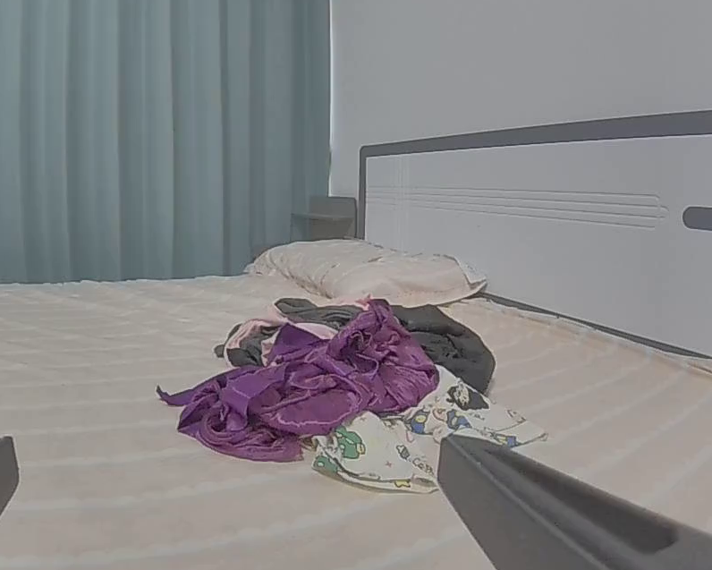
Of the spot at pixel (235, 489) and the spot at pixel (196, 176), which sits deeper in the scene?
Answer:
spot at pixel (196, 176)
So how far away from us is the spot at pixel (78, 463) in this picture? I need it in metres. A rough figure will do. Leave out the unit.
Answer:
0.5
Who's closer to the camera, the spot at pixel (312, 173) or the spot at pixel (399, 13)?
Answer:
spot at pixel (399, 13)
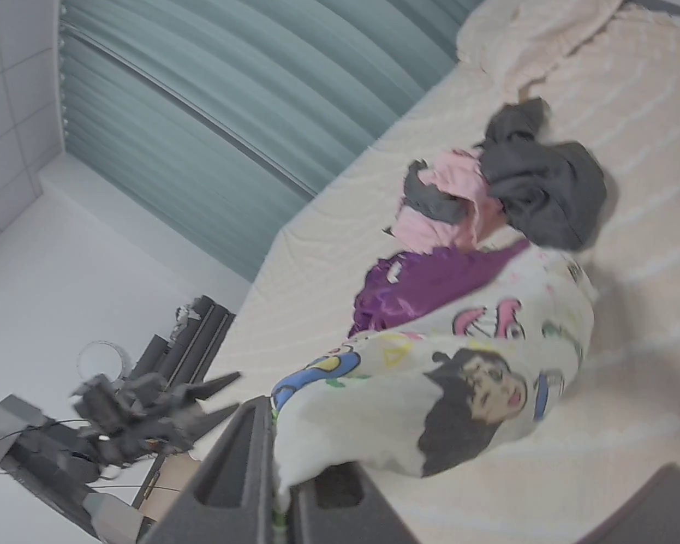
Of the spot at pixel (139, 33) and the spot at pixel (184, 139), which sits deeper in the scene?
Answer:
spot at pixel (184, 139)
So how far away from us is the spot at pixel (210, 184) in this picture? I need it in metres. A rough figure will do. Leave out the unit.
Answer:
2.1
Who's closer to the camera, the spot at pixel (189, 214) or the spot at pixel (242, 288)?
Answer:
spot at pixel (189, 214)
